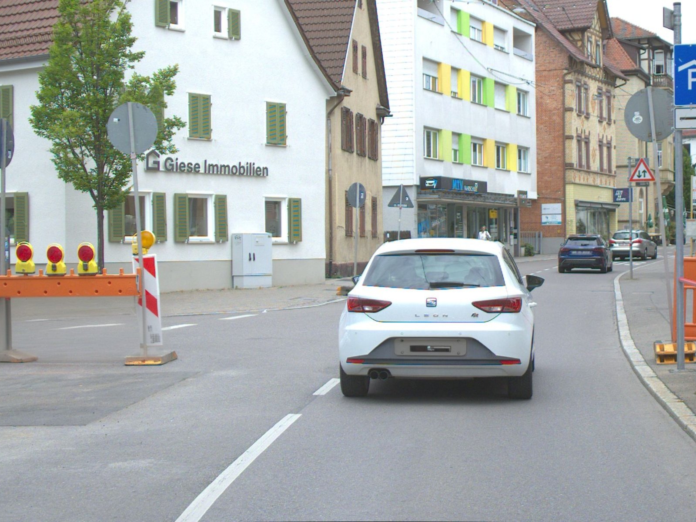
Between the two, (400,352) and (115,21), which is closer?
(400,352)

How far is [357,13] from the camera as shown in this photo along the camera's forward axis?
159 feet

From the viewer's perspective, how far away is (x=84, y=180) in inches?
1232

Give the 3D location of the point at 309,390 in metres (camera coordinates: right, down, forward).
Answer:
(-0.37, 1.23, 14.25)

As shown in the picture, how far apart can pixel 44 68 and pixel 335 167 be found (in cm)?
981

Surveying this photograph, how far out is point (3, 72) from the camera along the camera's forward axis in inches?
1371

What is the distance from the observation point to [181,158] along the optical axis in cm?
3625

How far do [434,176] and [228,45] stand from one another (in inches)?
1094

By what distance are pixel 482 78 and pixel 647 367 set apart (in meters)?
55.8

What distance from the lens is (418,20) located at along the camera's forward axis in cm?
6411

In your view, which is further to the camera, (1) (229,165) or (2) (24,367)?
(1) (229,165)

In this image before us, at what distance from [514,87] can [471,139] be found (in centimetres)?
750

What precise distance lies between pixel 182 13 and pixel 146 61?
4.40 metres

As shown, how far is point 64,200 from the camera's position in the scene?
111 feet

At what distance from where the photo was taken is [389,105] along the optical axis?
5332cm

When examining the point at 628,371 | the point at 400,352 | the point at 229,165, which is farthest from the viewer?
the point at 229,165

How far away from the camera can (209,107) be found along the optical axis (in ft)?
121

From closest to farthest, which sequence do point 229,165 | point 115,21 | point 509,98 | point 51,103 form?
point 115,21, point 51,103, point 229,165, point 509,98

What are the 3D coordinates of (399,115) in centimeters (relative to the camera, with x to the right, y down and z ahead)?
(187, -529, 5439)

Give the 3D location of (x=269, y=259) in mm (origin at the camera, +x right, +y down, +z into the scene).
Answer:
(-2023, -42, 38176)

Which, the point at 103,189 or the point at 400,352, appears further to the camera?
the point at 103,189

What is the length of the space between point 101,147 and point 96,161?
11.7 ft

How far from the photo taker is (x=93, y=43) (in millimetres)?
30756
